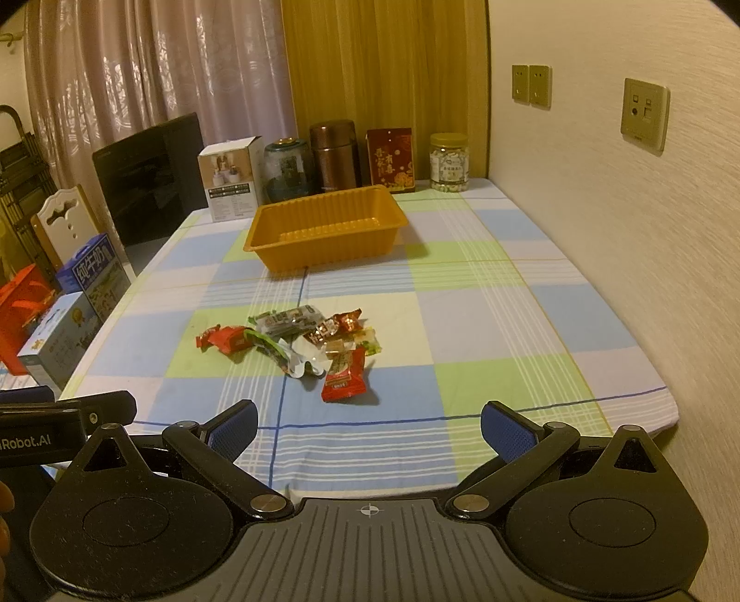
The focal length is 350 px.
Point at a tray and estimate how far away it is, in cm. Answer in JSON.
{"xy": [350, 235], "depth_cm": 54.5}
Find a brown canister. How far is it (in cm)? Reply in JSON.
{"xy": [332, 139], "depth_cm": 72.8}
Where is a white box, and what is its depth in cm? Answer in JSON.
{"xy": [230, 166], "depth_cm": 71.4}
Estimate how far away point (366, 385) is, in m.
0.385
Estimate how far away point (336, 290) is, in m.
0.532
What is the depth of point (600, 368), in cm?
35.7
